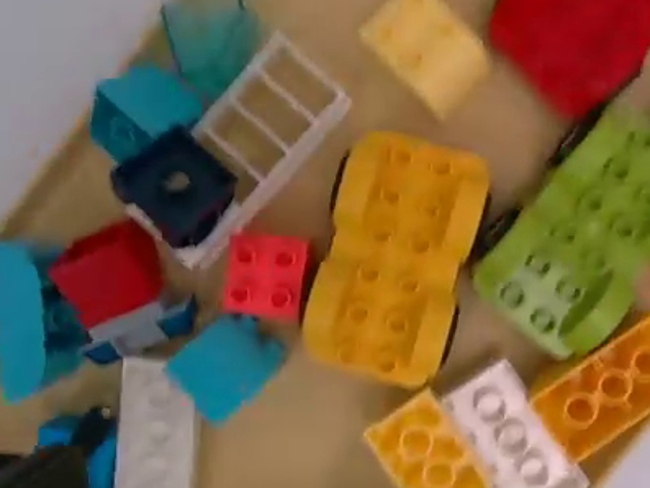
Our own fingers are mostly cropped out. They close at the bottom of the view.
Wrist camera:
Prompt: How far is the pale yellow brick at pixel (423, 46) from the fingertips, broken down into sideways, up-down and forward-back (cm)?
Response: right 1.2 cm; up 3.0 cm; forward 19.8 cm

Prompt: How far do I shift left or right to line up with the white brick at pixel (514, 442) (cm)?
Response: right 5.1 cm

Prompt: Is the separation between the deeper yellow brick at pixel (426, 456) and the tool tip below 7 cm? Reply YES or NO.
Response: NO

Prompt: Would you say the green car at pixel (590, 226) is left or right of the gripper?
Response: right

Prompt: What distance is the yellow car at pixel (403, 203) from the robot's fingertips (cm)?
Response: roughly 16.8 cm

Prompt: In a straight line, how far is the small coral brick at pixel (266, 279) from the fingertips (cm)?
Response: roughly 17.4 cm

Prompt: What's the sideways correction so the jaws line up with the orange brick at pixel (614, 390) (cm)?
Response: right 8.9 cm

